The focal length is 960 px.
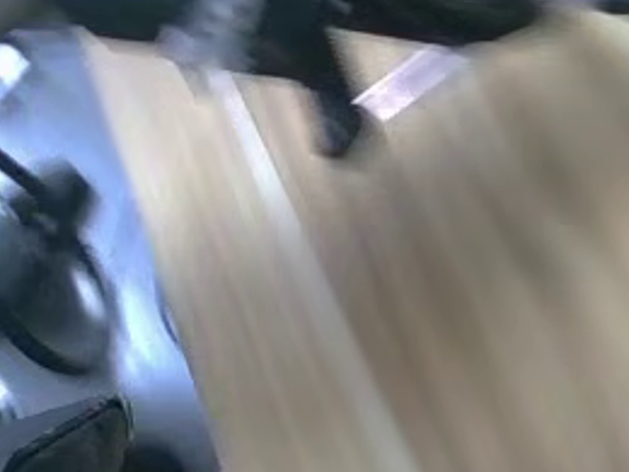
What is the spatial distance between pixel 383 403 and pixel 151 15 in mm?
131

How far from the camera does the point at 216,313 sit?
336 mm

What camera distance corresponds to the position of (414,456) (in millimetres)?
282

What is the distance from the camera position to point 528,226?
1.041 feet

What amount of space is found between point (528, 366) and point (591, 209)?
6.1 cm

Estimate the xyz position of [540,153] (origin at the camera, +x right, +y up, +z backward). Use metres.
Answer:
(0.079, 0.028, -0.333)

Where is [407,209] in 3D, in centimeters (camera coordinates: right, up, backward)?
(3.3, 0.9, -33.6)

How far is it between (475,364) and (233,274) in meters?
0.10

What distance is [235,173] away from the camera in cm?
37.1

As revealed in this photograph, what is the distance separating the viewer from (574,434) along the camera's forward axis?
27.1 cm

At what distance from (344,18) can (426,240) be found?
0.09 metres

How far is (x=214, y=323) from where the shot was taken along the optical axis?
1.094 ft

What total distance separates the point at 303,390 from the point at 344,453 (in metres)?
0.03

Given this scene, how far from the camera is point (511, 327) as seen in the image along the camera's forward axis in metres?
0.30

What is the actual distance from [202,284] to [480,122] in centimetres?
11.6

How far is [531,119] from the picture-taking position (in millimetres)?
343

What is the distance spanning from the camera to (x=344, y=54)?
0.879ft

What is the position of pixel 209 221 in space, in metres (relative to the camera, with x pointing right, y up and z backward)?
(-0.038, 0.005, -0.361)
